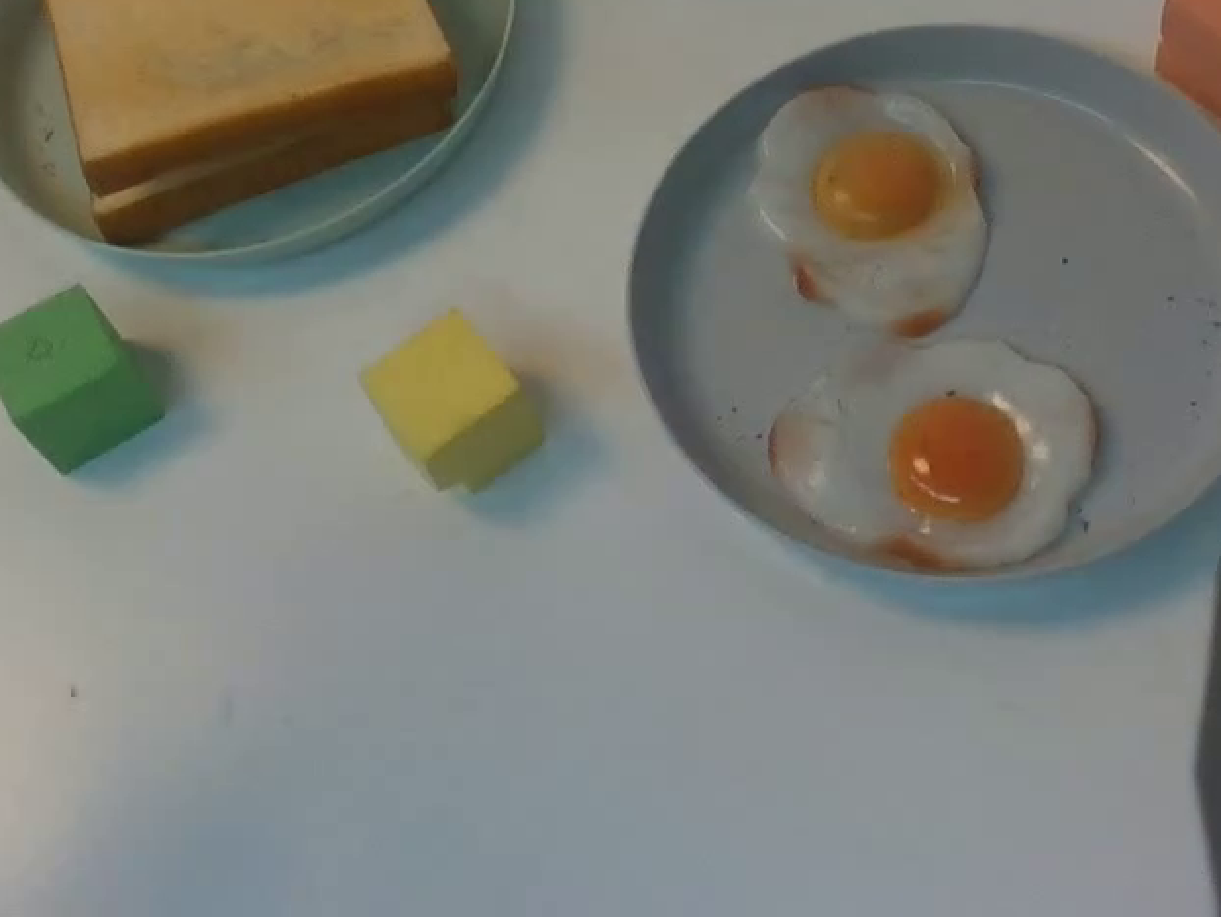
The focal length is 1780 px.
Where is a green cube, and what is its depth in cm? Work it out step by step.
Location: (69, 377)
Opposite edges: (31, 309), (109, 450)
Span in the image = √((109 − 31)² + (450 − 309)²) = 161 px
True span ≈ 4.8 cm
Depth = focal length × true span ÷ span in the image = 1780 × 4.8 ÷ 161 = 53.1 cm
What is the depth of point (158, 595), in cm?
51.4
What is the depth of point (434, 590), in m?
0.502
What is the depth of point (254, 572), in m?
0.513
